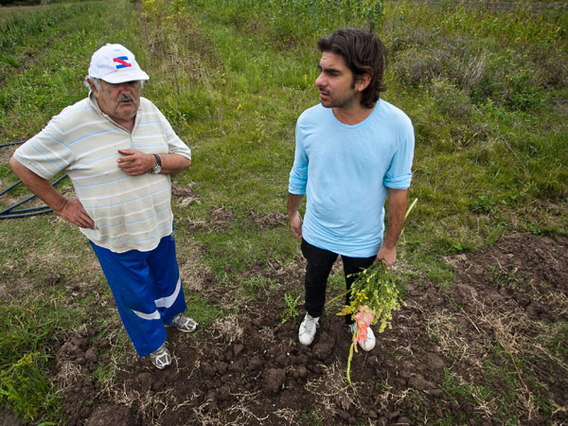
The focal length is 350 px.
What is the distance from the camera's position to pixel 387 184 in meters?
1.90

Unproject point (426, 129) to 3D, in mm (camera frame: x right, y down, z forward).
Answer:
(2075, -1220, 5039)

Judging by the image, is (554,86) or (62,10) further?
(62,10)

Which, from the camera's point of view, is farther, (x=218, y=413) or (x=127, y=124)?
(x=218, y=413)

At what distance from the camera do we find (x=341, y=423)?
220 centimetres

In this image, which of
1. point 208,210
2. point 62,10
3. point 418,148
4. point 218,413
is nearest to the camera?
point 218,413

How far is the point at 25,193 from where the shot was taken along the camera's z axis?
15.0 feet

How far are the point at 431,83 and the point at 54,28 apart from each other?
12569 mm

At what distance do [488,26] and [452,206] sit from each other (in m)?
5.83

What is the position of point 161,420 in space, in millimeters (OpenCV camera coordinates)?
(-786, 1333, 2219)

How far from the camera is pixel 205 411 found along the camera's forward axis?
226 cm

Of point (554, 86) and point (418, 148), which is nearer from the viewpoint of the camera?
point (418, 148)

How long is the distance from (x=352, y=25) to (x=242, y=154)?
15.2 feet

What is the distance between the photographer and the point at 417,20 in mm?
8086

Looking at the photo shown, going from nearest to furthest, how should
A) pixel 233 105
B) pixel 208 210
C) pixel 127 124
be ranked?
pixel 127 124
pixel 208 210
pixel 233 105

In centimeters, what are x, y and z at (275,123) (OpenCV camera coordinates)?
(-13, -142, 548)

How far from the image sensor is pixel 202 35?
868 cm

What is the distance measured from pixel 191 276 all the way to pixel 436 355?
218 centimetres

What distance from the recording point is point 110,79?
1.66 metres

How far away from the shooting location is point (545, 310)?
9.41 feet

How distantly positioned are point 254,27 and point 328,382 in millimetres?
9315

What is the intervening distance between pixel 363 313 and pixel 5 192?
4771 mm

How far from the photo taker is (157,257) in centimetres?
228
